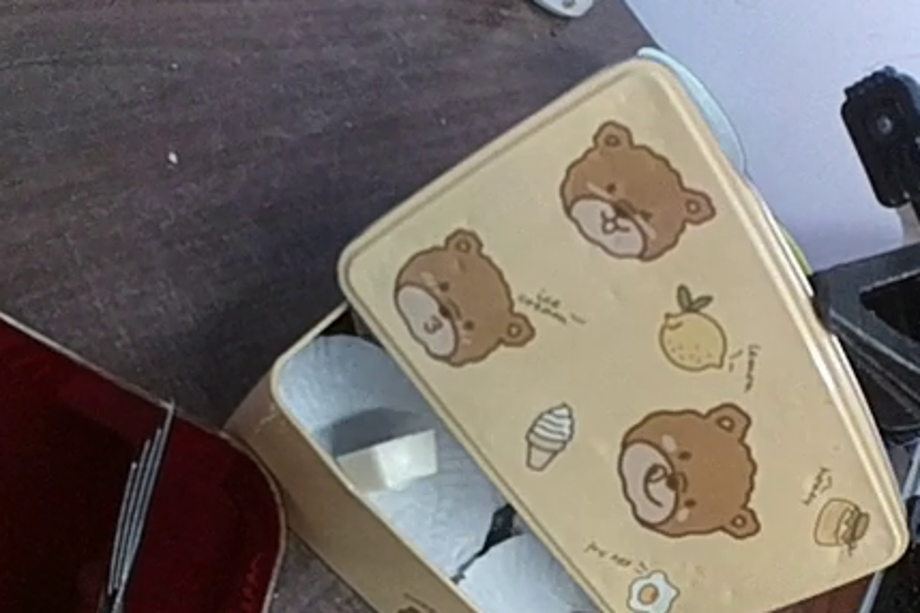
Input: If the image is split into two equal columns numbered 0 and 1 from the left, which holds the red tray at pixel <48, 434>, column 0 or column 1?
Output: column 0
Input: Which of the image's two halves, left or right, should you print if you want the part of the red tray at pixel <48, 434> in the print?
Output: left
